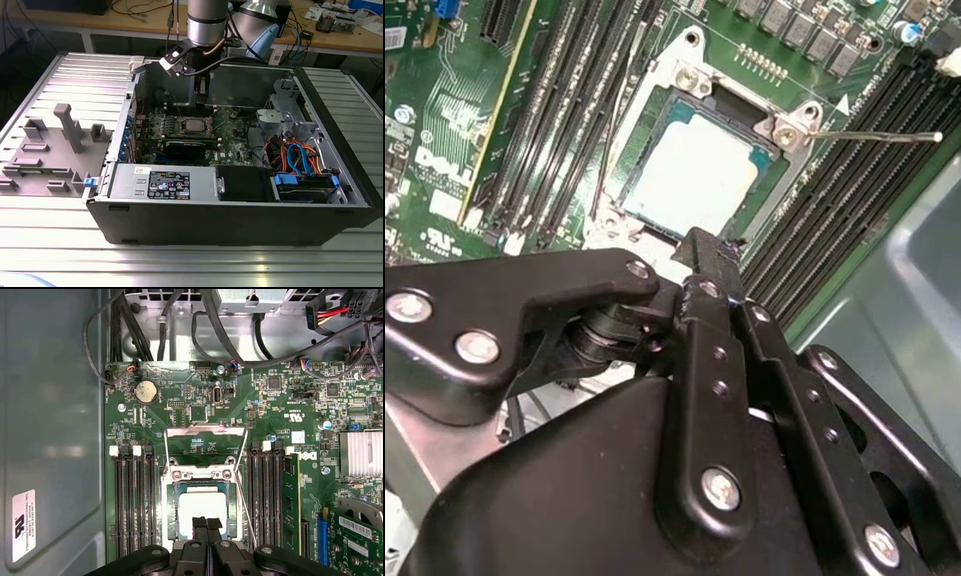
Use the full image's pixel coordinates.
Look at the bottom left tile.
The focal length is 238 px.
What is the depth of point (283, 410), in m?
0.23
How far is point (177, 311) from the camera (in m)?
0.24
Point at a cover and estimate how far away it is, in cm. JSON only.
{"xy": [207, 431], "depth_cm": 22.2}
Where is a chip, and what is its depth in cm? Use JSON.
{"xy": [202, 509], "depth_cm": 21.5}
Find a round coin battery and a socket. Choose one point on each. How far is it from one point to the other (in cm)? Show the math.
Round coin battery: pixel (145, 392), depth ≈ 21.9 cm
Socket: pixel (179, 511), depth ≈ 21.5 cm
Gap in the image plane ≈ 11.4 cm
Depth gap = 21.9 - 21.5 = 0.4 cm
Total distance = √(gap in the image plane² + depth gap²) = √(11.4² + 0.4²) = 11.4 cm
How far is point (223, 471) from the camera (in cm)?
21.8
